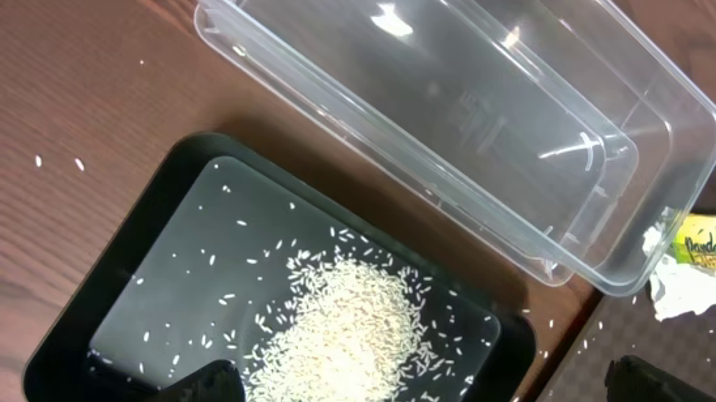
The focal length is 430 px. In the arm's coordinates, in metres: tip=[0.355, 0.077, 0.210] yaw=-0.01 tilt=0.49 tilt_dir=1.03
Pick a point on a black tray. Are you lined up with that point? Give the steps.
Black tray: at (85, 383)
Going straight down, the gripper lands at: (341, 268)
Error right in the picture ≈ -0.158 m
Error up in the picture ≈ -0.068 m
Picture right, in the arm's axes = (cos(yaw), sin(yaw)) = (cos(-0.01), sin(-0.01)) = (1.000, -0.010)
Picture up, in the arm's axes = (-sin(yaw), cos(yaw)) = (0.010, 1.000)
Move = error right × picture right + error up × picture up = -0.158 × (1.000, -0.010) + (-0.068) × (0.010, 1.000) = (-0.159, -0.066) m
Target = tip + move = (0.355, 0.077) + (-0.159, -0.066) = (0.196, 0.011) m
Distance to move = √((-0.159)² + (-0.066)²) = 0.172 m
Lined up (within 0.02 m)? 0.172 ≥ 0.02, so no
